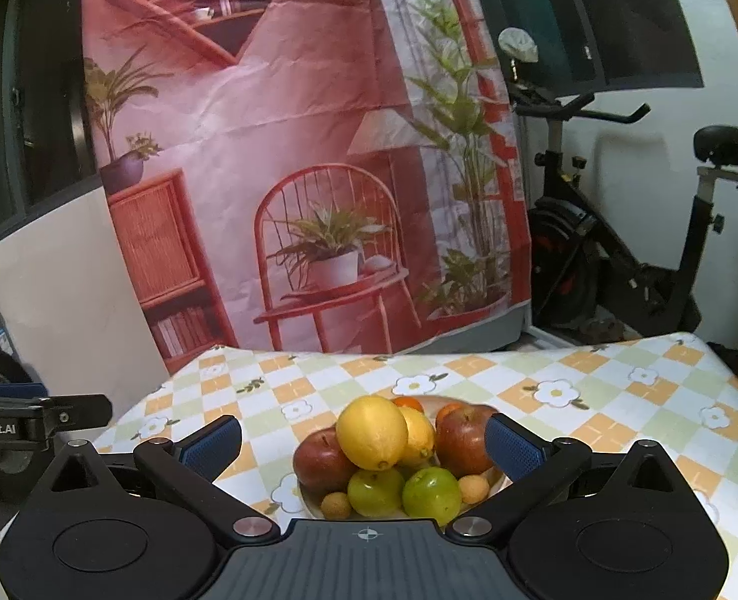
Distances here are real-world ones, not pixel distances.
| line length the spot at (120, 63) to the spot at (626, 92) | 158.2 centimeters |
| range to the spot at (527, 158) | 123.4 centimeters |
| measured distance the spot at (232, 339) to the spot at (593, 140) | 147.7 centimeters |
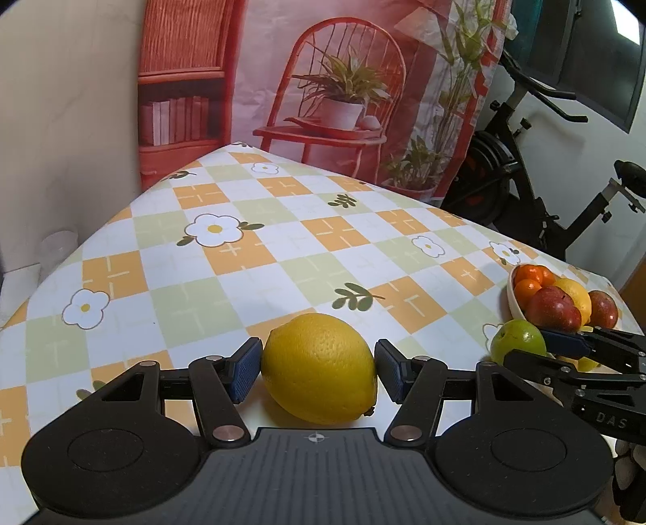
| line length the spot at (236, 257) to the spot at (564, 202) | 153.5 centimeters |
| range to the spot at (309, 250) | 28.2 centimeters |
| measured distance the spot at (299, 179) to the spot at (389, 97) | 61.5 centimeters |
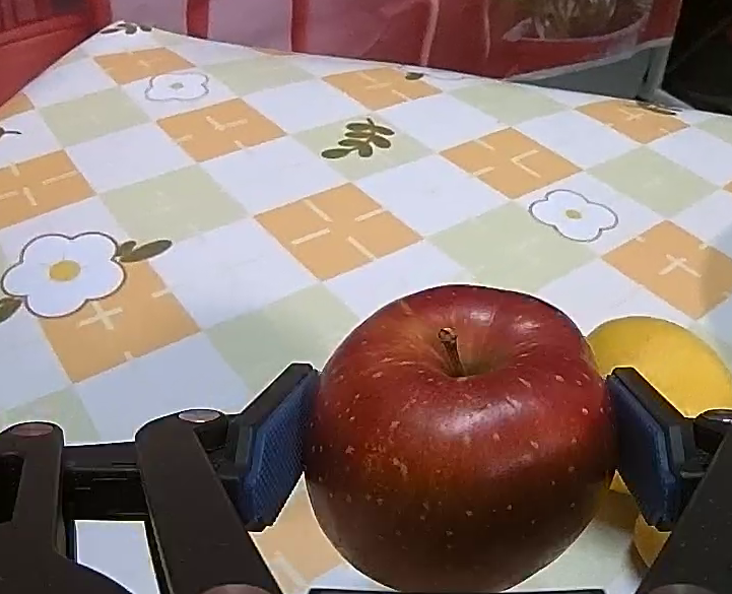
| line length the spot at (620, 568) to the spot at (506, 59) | 95.2 centimeters |
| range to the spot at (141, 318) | 29.4 centimeters |
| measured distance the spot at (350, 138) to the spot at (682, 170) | 18.7 centimeters |
